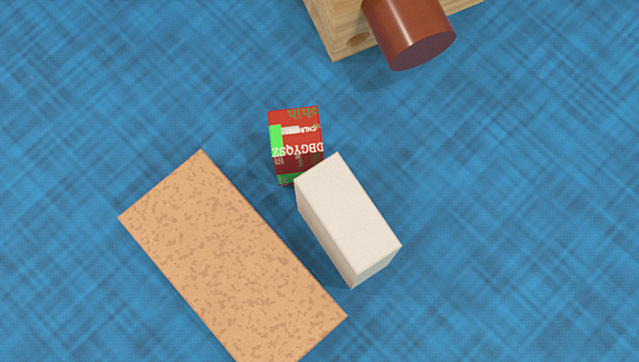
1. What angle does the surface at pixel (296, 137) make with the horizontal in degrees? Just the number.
0
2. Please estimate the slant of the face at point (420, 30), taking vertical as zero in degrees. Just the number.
84
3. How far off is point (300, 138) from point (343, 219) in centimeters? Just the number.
4.1
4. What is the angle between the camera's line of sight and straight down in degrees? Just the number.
13
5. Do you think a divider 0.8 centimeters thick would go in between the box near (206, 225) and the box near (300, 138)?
Yes
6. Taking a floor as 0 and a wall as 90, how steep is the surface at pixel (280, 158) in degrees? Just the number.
89
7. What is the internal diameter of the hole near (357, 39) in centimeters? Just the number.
1.3
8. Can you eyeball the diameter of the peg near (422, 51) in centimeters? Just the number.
3.2
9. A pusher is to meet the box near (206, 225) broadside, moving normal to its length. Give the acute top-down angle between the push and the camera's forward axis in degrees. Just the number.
49
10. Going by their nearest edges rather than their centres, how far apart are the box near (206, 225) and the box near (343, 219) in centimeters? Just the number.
1.1
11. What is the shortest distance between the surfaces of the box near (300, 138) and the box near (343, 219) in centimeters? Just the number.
0.5
